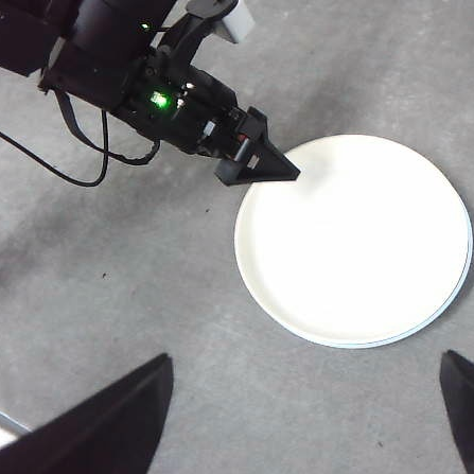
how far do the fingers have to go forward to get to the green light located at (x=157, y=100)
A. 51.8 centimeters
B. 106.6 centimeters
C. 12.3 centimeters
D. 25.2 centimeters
D
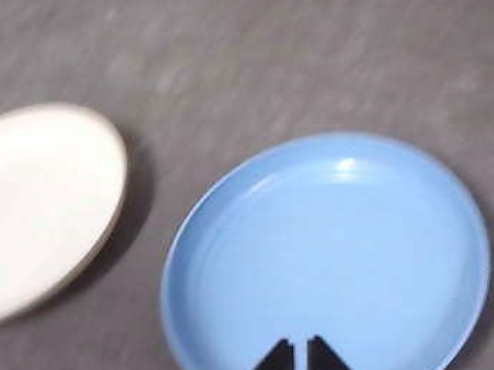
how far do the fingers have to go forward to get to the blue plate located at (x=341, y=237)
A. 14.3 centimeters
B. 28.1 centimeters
B
